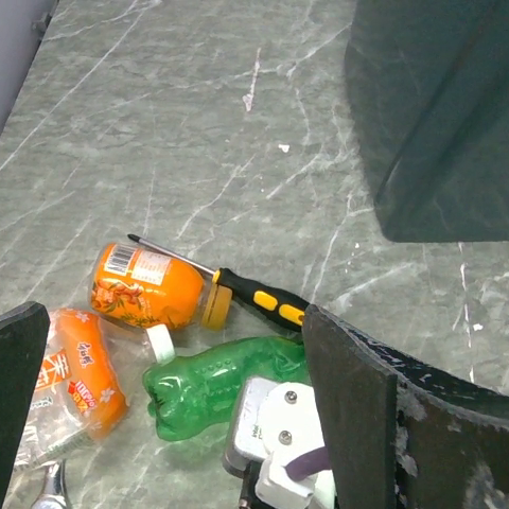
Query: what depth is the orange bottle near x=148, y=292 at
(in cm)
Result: 37.8 centimetres
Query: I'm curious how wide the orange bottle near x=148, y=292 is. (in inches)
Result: 2.4 inches
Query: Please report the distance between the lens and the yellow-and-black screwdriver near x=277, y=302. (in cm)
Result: 40.0 centimetres
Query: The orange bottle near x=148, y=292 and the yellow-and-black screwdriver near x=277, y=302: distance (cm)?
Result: 11.3 centimetres
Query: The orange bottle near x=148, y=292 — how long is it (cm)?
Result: 11.6 centimetres
